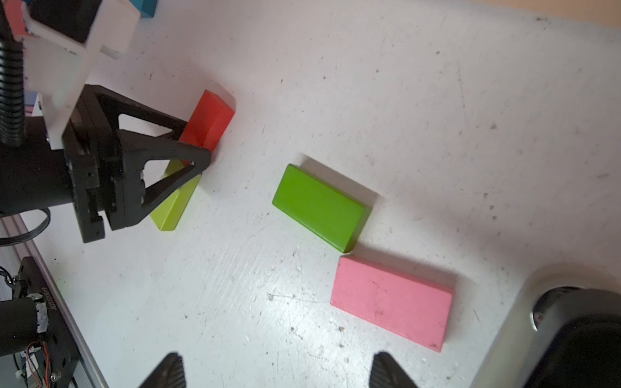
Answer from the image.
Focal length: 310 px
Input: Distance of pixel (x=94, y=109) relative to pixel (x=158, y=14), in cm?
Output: roughly 17.2 cm
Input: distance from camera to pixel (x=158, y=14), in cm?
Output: roughly 31.8 cm
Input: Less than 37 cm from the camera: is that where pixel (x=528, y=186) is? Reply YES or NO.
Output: YES
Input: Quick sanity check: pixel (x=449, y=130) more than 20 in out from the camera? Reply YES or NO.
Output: NO
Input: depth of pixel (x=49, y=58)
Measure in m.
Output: roughly 0.141 m
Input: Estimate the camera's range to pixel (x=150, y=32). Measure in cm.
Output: roughly 32.2 cm
